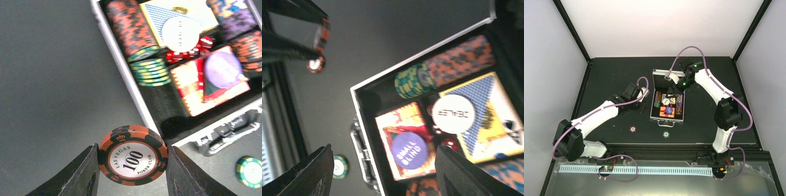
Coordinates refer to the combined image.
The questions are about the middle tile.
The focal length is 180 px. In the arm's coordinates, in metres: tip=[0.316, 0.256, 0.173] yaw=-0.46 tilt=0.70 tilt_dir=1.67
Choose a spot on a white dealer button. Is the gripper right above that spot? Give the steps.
White dealer button: at (453, 113)
Where the gripper would land: (428, 133)
Gap right in the picture ≈ 0.031 m
Gap up in the picture ≈ 0.025 m
Picture right, in the arm's axes = (cos(yaw), sin(yaw)) = (cos(-0.46), sin(-0.46)) = (0.896, -0.444)
Picture up, in the arm's axes = (-sin(yaw), cos(yaw)) = (0.444, 0.896)
Move = gap right × picture right + gap up × picture up = 0.031 × (0.896, -0.444) + 0.025 × (0.444, 0.896) = (0.039, 0.009) m
Target = tip + move = (0.316, 0.256) + (0.039, 0.009) = (0.355, 0.265) m
Distance to move = √(0.039² + 0.009²) = 0.040 m
Lined up (within 0.02 m)? 0.040 ≥ 0.02, so no
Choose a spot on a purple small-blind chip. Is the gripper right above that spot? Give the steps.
Purple small-blind chip: at (411, 149)
Where the gripper would land: (428, 133)
Gap right in the picture ≈ -0.019 m
Gap up in the picture ≈ -0.020 m
Picture right, in the arm's axes = (cos(yaw), sin(yaw)) = (cos(-0.46), sin(-0.46)) = (0.896, -0.444)
Picture up, in the arm's axes = (-sin(yaw), cos(yaw)) = (0.444, 0.896)
Move = gap right × picture right + gap up × picture up = -0.019 × (0.896, -0.444) + (-0.020) × (0.444, 0.896) = (-0.026, -0.009) m
Target = tip + move = (0.316, 0.256) + (-0.026, -0.009) = (0.290, 0.247) m
Distance to move = √((-0.026)² + (-0.009)²) = 0.028 m
Lined up (within 0.02 m)? 0.028 ≥ 0.02, so no
